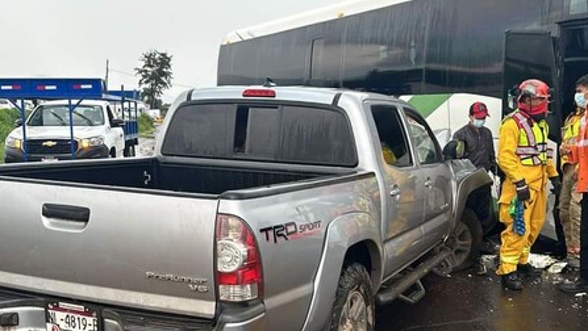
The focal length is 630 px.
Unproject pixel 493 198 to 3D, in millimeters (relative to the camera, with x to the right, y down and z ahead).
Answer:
(2430, 407, 7471)

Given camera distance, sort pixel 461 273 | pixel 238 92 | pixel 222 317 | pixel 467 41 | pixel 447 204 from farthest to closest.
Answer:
pixel 467 41 → pixel 461 273 → pixel 447 204 → pixel 238 92 → pixel 222 317

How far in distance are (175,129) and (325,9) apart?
7.03m

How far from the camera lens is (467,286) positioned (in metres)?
6.34

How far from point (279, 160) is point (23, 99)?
12169mm

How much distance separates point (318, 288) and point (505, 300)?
327 centimetres

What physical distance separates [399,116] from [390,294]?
1502mm

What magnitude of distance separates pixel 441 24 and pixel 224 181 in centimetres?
510

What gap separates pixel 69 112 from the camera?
1549cm

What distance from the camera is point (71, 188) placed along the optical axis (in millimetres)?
3159

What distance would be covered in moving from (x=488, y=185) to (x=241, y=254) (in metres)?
4.74

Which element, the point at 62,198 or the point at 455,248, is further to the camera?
the point at 455,248

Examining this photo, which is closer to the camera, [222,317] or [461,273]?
[222,317]

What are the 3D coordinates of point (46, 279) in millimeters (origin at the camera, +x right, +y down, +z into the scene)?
(-1244, 576, 3233)

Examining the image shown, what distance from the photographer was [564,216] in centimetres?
679

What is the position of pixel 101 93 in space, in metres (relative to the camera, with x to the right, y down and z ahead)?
(-4.35, -1.62, 14.62)

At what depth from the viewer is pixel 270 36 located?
13.3 metres

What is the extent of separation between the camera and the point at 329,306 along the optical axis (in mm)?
3379

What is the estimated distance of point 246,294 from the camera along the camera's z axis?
2857 mm

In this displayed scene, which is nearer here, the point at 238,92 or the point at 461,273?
the point at 238,92

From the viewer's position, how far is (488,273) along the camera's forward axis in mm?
6795

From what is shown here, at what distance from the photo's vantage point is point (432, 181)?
17.3ft

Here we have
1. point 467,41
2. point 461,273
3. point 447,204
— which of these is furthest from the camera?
point 467,41
